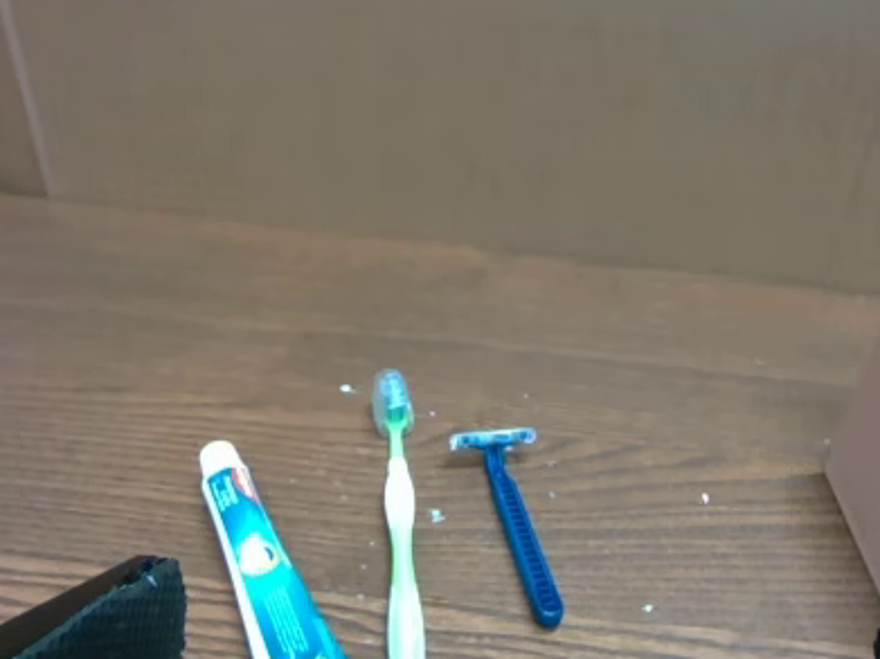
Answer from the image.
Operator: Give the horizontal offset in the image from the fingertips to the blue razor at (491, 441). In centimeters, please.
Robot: left: 1.7
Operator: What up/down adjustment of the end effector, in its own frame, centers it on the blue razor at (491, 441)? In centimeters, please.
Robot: down: 13.7
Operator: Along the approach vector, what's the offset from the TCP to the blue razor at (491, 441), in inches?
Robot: 9.5
